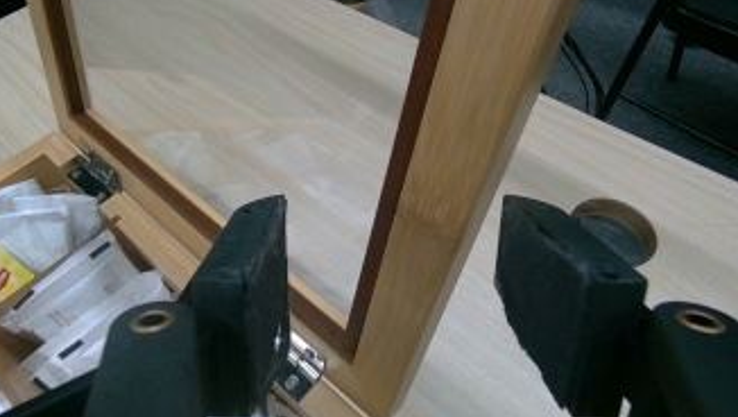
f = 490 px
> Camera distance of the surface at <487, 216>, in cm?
The camera is 31.1cm from the surface at <487, 216>.
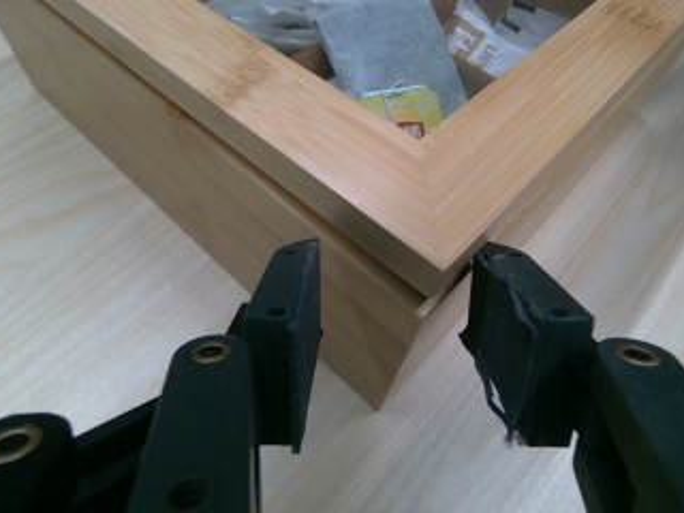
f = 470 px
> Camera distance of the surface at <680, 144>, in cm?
The camera is 24.3cm from the surface at <680, 144>.
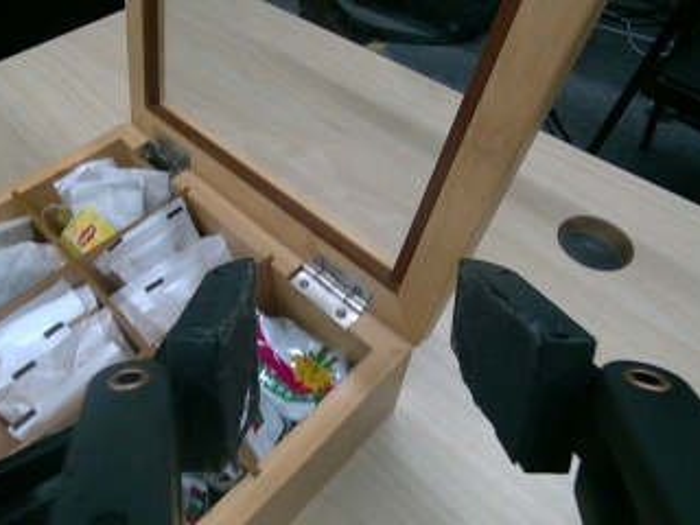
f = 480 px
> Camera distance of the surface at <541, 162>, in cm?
The camera is 39.2cm from the surface at <541, 162>.
